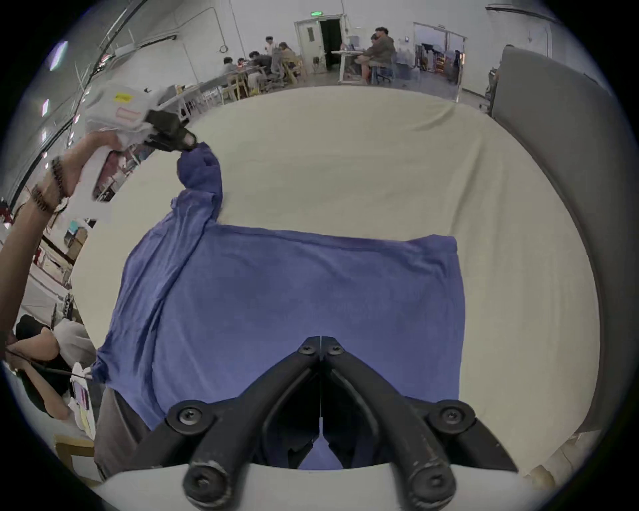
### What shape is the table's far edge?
The far edge of the table is curved, like part of a circle, though the wide lens may exaggerate this.

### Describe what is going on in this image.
A blue-purple cloth is spread on a surface with a cream cover, and a person's hand at the left uses a white hand-held gripper on one corner of it. Black gripper jaws show at the bottom of the view. In the background, several people sit around tables in a large white-walled room.

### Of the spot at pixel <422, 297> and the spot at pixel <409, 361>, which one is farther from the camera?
The spot at pixel <422, 297>

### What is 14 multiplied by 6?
14 multiplied by 6 is 84.

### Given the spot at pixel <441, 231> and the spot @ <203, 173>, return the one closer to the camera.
The spot at pixel <441, 231>

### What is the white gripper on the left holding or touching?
It is at the upper left corner of the blue-purple cloth and appears to be pinching it.

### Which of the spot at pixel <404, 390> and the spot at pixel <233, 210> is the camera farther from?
The spot at pixel <233, 210>

